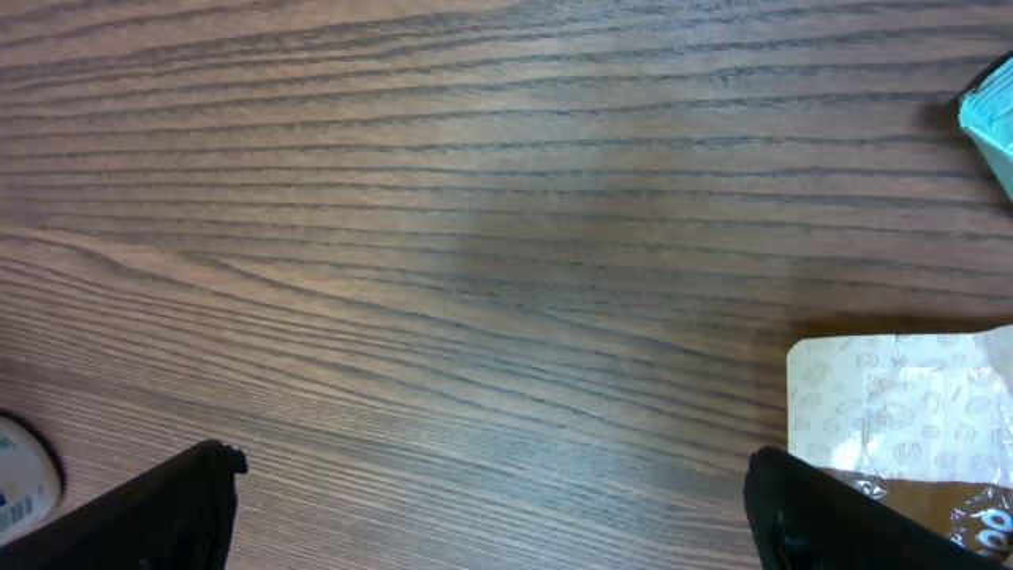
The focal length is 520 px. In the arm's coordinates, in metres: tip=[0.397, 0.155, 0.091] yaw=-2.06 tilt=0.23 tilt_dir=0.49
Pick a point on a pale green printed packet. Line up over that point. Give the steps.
Pale green printed packet: at (986, 102)
Where the gripper would land: (555, 301)
Error right in the picture ~ 0.111 m
Error up in the picture ~ 0.068 m
Picture right, in the arm's axes = (cos(yaw), sin(yaw)) = (cos(-2.06), sin(-2.06)) = (-0.470, -0.883)
Picture up, in the arm's axes = (-sin(yaw), cos(yaw)) = (0.883, -0.470)
Move = error right * picture right + error up * picture up = 0.111 * (-0.470, -0.883) + 0.068 * (0.883, -0.470) = (0.008, -0.130) m
Goal = tip + move = (0.397, 0.155) + (0.008, -0.130) = (0.405, 0.025) m
Length of the move = sqrt(0.008**2 + (-0.130)**2) = 0.130 m
Already lined up (within 0.02 m)? 0.130 >= 0.02, so no
